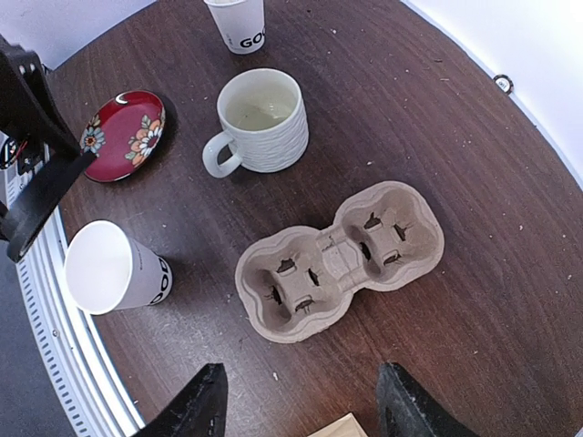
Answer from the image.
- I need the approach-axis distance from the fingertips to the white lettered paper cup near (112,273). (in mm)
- 137 mm in the pointing direction.
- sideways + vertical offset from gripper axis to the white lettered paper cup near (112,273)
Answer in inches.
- Move the gripper 7 in to the left and 2 in down.
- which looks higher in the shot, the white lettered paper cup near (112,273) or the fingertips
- In the shot, the white lettered paper cup near (112,273) appears higher than the fingertips.
